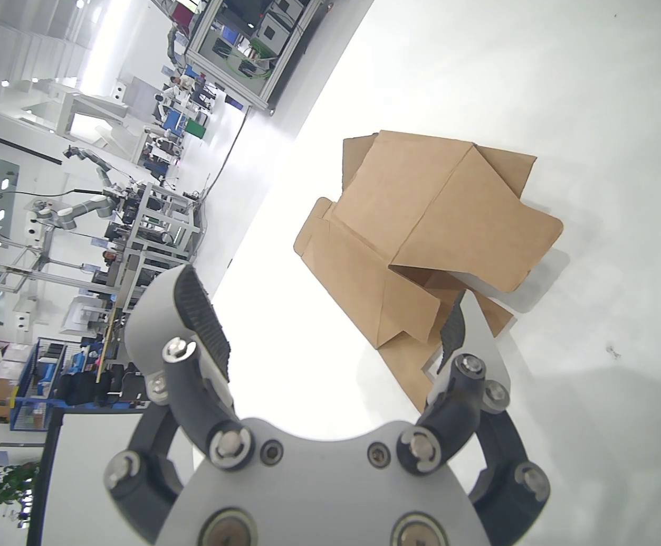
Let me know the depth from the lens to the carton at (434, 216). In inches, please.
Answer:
5.4 in.
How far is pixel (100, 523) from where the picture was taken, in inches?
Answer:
15.6 in.
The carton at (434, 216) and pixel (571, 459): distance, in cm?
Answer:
13.6 cm.
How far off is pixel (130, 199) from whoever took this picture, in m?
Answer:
3.109 m.
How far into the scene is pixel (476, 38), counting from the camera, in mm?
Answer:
212 mm.
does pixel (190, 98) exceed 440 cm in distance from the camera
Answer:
Yes.
